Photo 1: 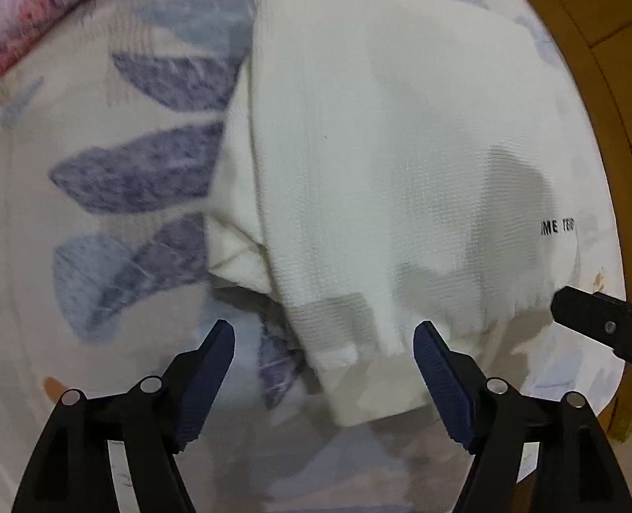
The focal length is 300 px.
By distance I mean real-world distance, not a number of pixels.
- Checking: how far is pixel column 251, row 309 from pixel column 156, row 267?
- 6.8 cm
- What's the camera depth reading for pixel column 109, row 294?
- 17.0 cm
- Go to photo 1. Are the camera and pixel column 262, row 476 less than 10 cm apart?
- no
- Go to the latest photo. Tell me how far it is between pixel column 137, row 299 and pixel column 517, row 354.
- 30.7 cm
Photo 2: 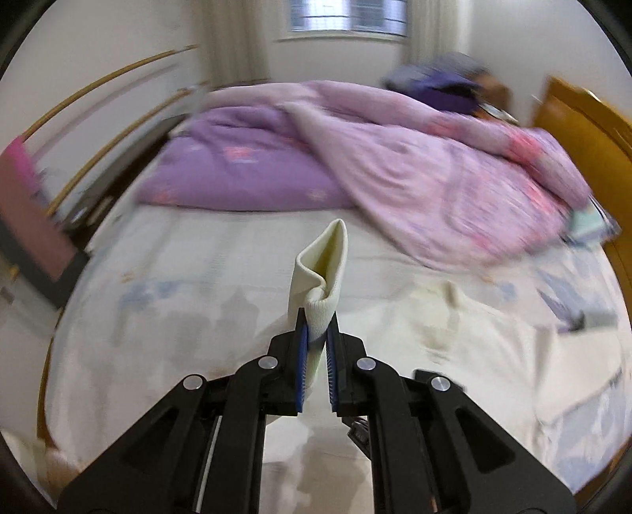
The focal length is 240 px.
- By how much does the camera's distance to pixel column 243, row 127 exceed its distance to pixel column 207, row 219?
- 16.7 cm
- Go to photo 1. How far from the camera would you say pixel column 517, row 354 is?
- 21.5 cm
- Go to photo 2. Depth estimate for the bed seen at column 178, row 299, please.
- 45.8 cm
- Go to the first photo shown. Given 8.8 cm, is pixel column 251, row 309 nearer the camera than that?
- no
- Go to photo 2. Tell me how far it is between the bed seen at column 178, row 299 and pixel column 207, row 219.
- 24.8 cm
